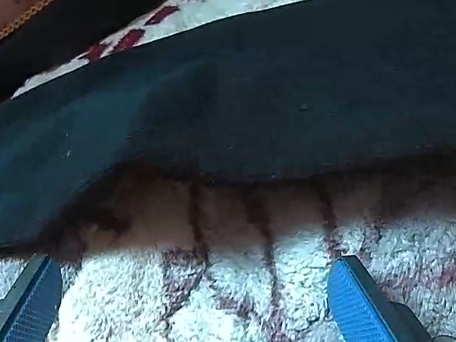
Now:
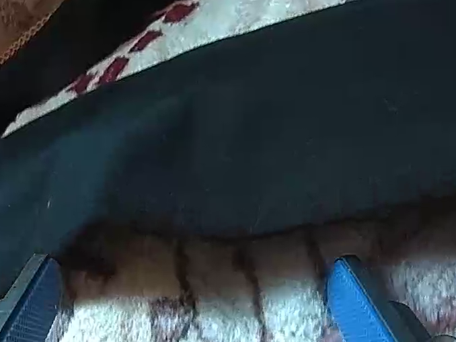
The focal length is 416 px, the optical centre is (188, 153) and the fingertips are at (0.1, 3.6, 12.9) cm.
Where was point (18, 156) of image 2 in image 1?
[28, 117]
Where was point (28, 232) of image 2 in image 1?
[38, 188]
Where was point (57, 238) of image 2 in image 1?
[69, 192]
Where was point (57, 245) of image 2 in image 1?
[69, 197]
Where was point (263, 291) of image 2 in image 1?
[275, 243]
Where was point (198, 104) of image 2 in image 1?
[223, 66]
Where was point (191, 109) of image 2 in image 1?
[216, 71]
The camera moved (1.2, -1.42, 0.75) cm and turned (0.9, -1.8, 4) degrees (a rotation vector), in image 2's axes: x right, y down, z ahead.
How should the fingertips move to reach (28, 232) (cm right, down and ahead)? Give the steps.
Same point in image 1: (38, 188)
Lens distortion: too large to triangulate
Depth by eye ≈ 18.6 cm
Right of the camera ≈ -7.7 cm
Down from the camera ≈ 3.8 cm
Offset = (right, down, depth) - fingertips = (-7.7, 3.8, 18.6) - (0.1, 3.6, 12.9) = (-7.8, 0.2, 5.7) cm
Would the fingertips close on that exact spot? no
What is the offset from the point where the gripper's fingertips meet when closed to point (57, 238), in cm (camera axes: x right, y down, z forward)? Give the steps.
Same point in image 1: (69, 192)
Lens distortion: too large to triangulate
Depth by eye ≈ 14.5 cm
Right of the camera ≈ -4.8 cm
Down from the camera ≈ 3.2 cm
Offset = (right, down, depth) - fingertips = (-4.8, 3.2, 14.5) - (0.1, 3.6, 12.9) = (-4.9, -0.4, 1.6) cm
Would the fingertips close on that exact spot? no
